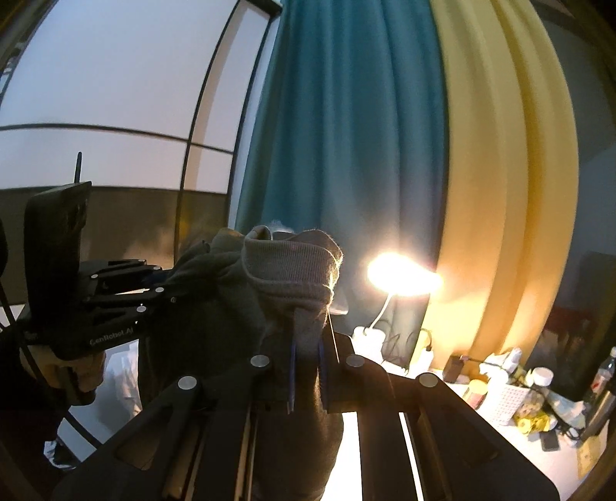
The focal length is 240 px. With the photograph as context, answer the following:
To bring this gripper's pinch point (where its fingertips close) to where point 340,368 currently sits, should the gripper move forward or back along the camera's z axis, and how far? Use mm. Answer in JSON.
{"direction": "back", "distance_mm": 55}

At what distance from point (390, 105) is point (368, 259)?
37.0 cm

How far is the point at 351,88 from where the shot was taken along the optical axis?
0.505 m

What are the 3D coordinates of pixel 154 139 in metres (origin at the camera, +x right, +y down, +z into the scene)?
(-0.369, -0.273, 0.448)

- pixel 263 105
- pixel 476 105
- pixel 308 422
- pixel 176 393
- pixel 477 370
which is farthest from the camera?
pixel 263 105

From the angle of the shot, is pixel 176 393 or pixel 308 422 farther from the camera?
pixel 308 422

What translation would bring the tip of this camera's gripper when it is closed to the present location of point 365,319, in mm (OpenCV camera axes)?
(162, 146, 475)

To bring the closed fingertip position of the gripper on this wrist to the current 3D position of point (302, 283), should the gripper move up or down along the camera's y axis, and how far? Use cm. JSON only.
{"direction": "up", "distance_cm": 2.2}

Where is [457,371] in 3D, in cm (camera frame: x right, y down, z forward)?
(36.8, 29.0, 43.0)

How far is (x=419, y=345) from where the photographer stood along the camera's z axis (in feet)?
1.703

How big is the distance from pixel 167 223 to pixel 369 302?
1.849ft

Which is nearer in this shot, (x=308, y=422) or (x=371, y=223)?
(x=308, y=422)

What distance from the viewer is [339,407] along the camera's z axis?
6.2 cm

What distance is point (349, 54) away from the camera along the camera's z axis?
479mm

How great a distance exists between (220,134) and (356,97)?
39.0cm

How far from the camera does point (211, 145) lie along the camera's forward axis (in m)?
0.585

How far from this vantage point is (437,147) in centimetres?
44.1

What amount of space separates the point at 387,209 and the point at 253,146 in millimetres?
403

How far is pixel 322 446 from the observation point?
9.2 cm

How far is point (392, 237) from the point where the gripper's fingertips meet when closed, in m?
0.433

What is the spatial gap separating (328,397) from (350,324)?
0.604 m

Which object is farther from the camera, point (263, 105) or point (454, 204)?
point (263, 105)

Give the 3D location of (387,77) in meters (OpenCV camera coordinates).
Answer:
(0.188, -0.392, 0.407)

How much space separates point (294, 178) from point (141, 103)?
0.491 m

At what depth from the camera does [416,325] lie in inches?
21.10

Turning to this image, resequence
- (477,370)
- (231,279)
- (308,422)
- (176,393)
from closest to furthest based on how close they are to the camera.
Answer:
1. (176,393)
2. (308,422)
3. (231,279)
4. (477,370)

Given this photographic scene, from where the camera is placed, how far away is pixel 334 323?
0.662 metres
